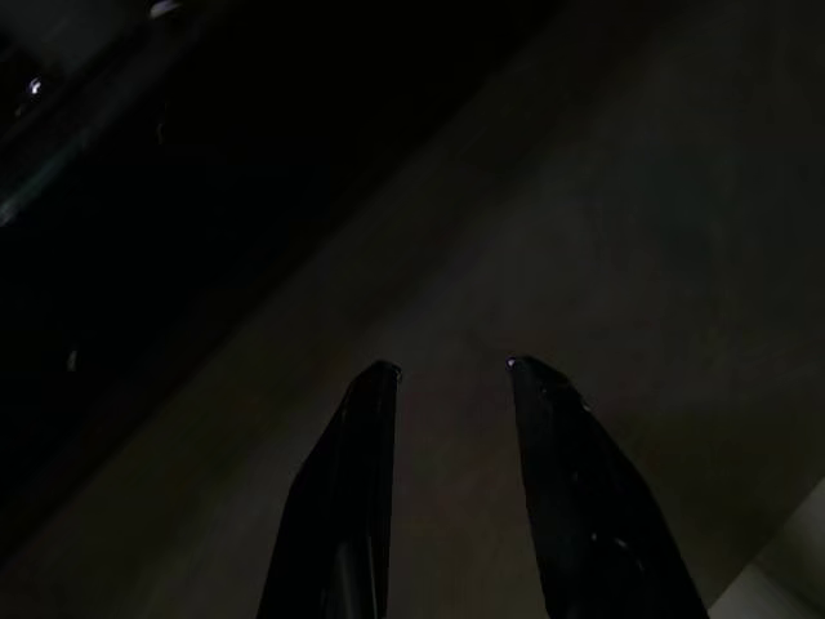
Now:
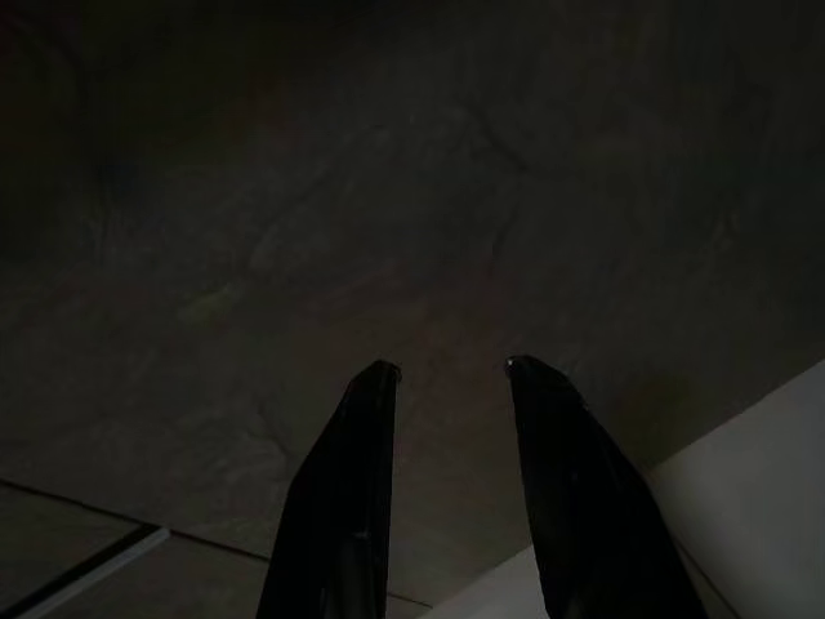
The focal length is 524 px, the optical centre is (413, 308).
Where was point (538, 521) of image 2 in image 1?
on the gripper
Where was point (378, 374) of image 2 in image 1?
on the gripper
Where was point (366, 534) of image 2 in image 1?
on the gripper
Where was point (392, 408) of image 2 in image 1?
on the gripper
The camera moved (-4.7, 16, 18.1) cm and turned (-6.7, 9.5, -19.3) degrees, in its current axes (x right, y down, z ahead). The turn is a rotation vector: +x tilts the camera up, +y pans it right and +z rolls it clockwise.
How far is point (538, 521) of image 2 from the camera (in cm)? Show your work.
Same point in image 1: it moves with the camera, so can't triangulate
Depth by eye ≈ 8.8 cm
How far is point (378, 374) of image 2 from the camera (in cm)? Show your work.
Same point in image 1: it moves with the camera, so can't triangulate
Depth by eye ≈ 9.8 cm
